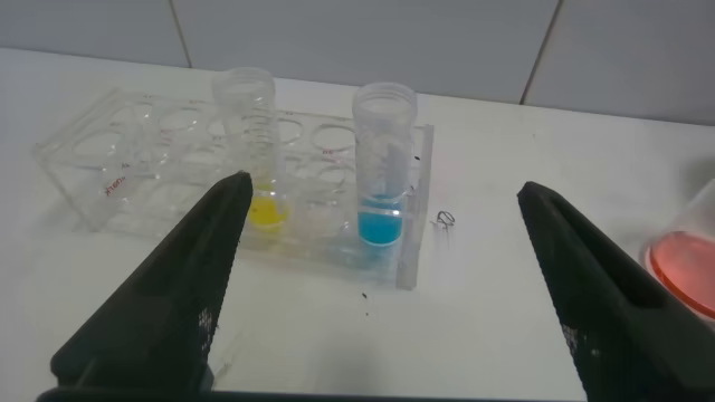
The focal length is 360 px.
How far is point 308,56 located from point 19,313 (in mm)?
339

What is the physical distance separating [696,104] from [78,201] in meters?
0.590

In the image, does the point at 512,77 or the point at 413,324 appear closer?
the point at 413,324

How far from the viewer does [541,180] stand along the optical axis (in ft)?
1.037

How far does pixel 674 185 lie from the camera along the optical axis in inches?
12.27

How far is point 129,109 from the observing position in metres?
0.398

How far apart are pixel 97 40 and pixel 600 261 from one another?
22.37 inches

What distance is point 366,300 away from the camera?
232mm

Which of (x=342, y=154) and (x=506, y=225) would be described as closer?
(x=506, y=225)

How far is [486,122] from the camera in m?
0.377

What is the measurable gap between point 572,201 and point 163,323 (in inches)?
12.44

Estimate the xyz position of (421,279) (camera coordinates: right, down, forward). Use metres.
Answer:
(0.045, 0.050, 0.243)

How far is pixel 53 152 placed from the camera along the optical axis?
346 mm

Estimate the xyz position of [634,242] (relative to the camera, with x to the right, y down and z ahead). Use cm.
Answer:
(20.7, 2.8, 26.7)

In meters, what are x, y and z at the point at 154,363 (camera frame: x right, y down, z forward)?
(-0.035, 0.027, 0.062)

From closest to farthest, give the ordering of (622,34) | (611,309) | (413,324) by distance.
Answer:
1. (611,309)
2. (413,324)
3. (622,34)

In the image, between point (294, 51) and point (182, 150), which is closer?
point (182, 150)

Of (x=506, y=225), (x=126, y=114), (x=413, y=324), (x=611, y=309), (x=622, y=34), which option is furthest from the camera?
(x=126, y=114)

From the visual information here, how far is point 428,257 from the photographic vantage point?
256 mm

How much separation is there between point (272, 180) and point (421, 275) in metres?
0.117

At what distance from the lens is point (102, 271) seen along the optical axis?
248mm

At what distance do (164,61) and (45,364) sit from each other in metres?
0.371

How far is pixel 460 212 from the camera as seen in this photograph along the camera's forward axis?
287mm
